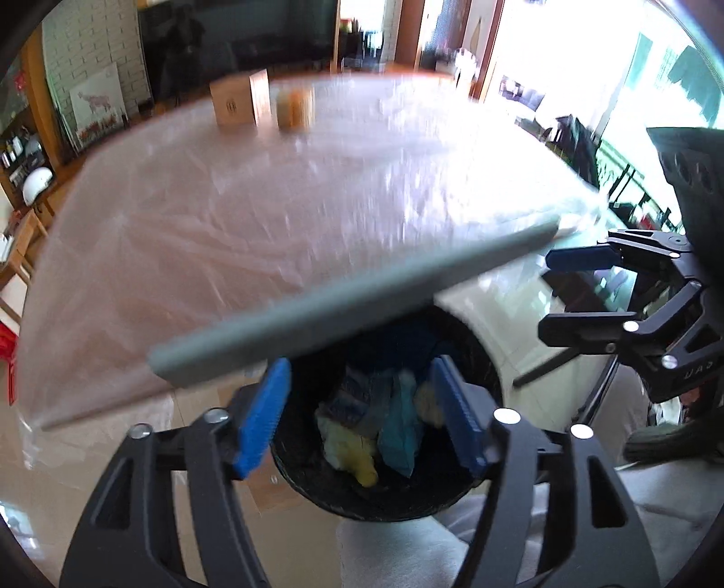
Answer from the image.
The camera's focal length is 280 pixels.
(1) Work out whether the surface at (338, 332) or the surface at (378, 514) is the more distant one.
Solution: The surface at (378, 514)
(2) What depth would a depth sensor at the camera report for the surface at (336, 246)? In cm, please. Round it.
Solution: Approx. 17 centimeters
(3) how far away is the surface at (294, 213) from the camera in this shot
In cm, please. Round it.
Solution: Approx. 18 centimeters
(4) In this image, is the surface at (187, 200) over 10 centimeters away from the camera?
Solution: Yes
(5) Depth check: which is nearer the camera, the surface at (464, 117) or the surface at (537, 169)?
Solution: The surface at (537, 169)
